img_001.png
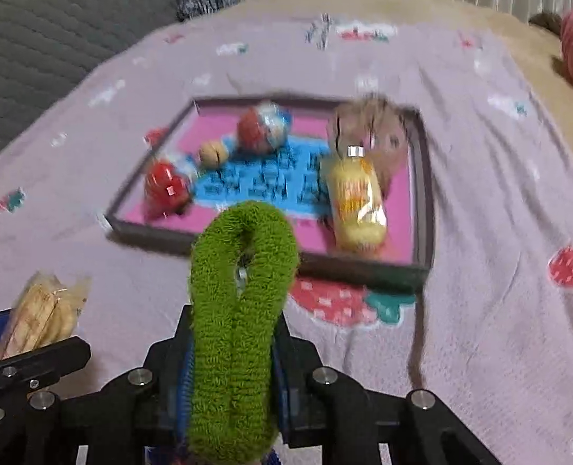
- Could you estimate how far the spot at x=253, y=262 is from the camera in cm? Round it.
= 11
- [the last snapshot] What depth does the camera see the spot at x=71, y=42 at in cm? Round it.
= 62
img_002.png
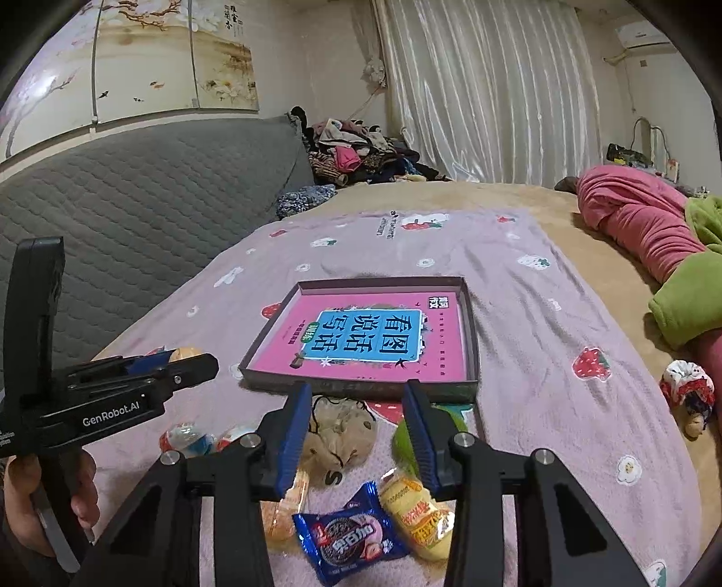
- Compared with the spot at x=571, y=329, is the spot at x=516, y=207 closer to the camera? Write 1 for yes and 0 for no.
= 0
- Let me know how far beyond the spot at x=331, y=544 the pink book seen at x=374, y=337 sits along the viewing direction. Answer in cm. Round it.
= 24
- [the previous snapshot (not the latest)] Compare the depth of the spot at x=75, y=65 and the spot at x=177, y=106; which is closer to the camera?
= spot at x=177, y=106
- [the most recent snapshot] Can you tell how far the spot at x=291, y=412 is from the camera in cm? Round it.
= 9
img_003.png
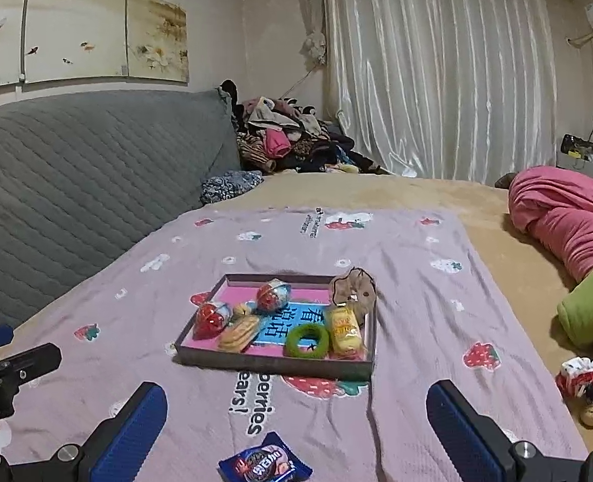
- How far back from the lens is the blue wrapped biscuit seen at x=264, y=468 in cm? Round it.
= 25
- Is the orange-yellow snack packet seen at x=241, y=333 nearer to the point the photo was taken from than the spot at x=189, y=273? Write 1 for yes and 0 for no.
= 1
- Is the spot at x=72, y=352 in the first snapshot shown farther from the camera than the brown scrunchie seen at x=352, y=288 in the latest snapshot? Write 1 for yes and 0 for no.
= 0
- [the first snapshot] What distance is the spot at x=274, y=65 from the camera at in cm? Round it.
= 50
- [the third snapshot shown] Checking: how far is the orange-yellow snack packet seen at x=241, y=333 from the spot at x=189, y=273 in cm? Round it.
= 32
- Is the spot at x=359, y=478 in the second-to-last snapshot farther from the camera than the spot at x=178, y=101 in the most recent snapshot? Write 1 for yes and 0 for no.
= 0
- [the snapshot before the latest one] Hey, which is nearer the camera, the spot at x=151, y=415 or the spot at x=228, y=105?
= spot at x=151, y=415
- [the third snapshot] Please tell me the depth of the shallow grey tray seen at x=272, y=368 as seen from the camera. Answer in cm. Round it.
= 42
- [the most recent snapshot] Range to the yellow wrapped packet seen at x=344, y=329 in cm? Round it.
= 44
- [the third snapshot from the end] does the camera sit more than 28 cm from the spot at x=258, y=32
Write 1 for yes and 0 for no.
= 1
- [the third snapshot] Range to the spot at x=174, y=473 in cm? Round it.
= 25
